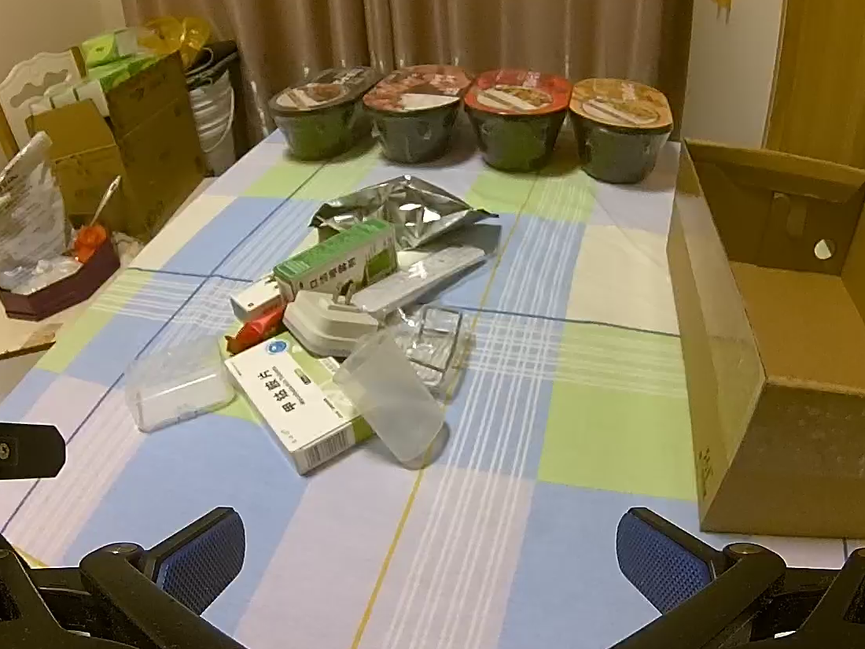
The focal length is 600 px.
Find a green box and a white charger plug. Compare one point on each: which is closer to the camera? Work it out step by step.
Green box: pixel (341, 264), depth ~ 50.1 cm
White charger plug: pixel (337, 322), depth ~ 43.6 cm
Depths: 43.6 < 50.1
Answer: white charger plug
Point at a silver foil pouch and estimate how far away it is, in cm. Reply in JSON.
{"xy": [403, 213], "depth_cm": 57.2}
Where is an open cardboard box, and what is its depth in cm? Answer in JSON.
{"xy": [844, 345], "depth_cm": 44.2}
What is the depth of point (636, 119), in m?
0.618
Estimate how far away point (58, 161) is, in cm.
112.8
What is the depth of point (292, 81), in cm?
164.0
